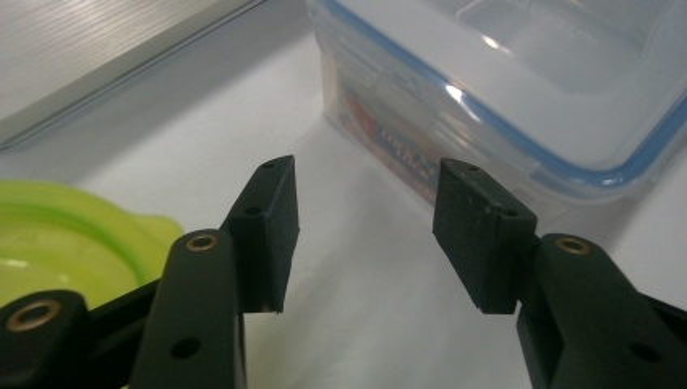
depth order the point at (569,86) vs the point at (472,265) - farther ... The point at (569,86)
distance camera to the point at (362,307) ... 13.5 cm
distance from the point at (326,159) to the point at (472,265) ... 9.6 cm
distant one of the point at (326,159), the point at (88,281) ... The point at (326,159)
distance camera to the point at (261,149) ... 16.9 cm
